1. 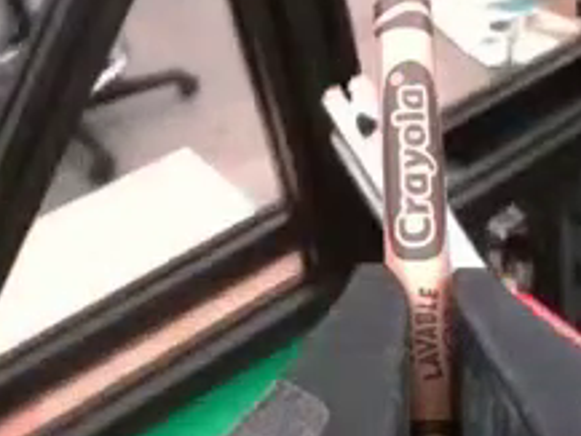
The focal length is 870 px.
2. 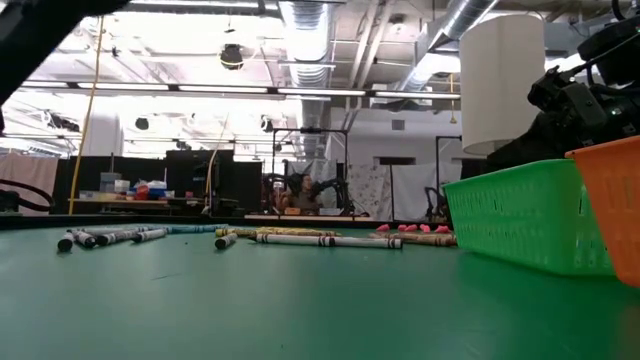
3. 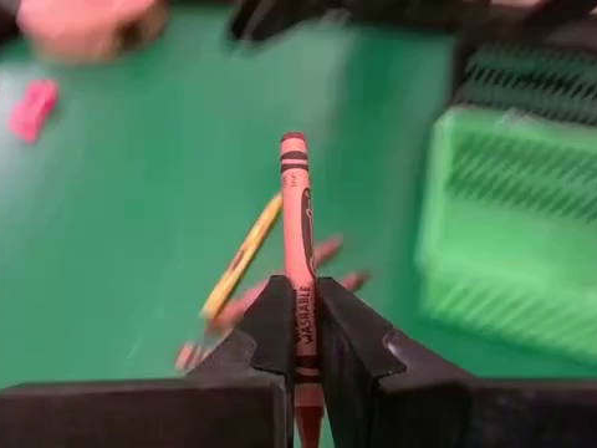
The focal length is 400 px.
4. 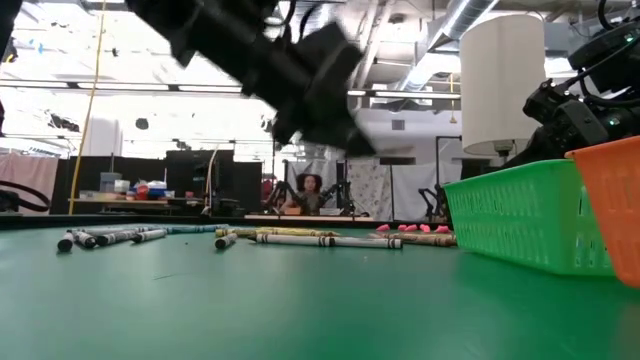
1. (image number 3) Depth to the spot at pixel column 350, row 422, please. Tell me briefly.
That's 3 in.
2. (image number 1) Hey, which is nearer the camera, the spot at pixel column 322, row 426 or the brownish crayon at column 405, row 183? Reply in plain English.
The spot at pixel column 322, row 426, by the look of it.
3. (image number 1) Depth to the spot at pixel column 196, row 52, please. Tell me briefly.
That's 91 in.
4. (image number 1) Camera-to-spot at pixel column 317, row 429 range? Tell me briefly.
Close to 3 in.
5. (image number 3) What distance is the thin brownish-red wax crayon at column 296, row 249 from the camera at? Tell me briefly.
It's roughly 4 in from the lens.
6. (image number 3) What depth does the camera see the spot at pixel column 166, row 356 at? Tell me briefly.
About 8 in from the camera.
